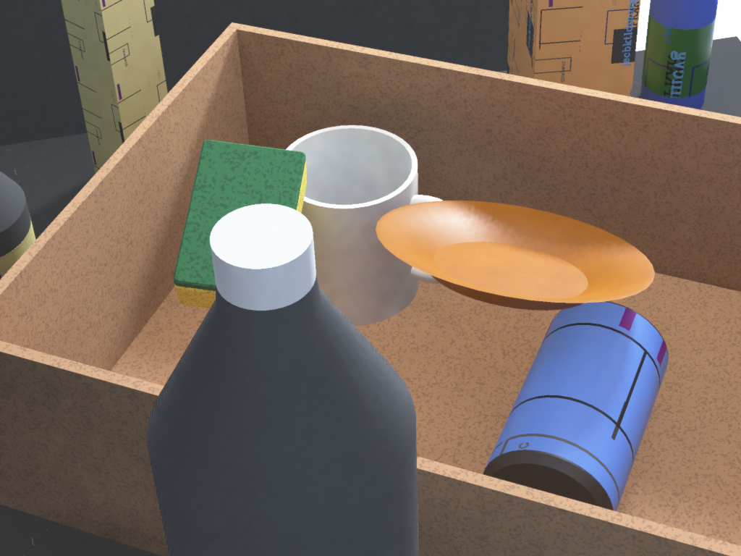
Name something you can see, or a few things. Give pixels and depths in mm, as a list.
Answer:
- plate (514, 254): 774 mm

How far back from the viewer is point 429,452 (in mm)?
764

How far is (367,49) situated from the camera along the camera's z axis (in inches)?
33.50

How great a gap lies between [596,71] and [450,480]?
404 millimetres

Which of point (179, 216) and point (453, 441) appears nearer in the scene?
point (453, 441)

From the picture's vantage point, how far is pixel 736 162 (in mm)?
797

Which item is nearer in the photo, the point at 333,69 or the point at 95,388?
the point at 95,388

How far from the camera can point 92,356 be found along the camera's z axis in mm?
795

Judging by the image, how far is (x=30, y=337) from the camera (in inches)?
28.67

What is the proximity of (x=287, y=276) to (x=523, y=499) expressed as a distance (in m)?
0.216

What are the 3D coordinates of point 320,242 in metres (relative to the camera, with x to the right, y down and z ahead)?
(-0.028, -0.020, 0.804)

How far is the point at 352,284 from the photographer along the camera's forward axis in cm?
82.0

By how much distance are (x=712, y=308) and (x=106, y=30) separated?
39.7cm

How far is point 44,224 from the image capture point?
0.929 m

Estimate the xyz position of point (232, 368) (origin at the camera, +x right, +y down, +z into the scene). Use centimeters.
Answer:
(-4.1, 2.7, 42.6)

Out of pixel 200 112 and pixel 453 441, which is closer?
pixel 453 441

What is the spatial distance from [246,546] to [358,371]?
0.064 metres

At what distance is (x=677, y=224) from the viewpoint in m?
0.839
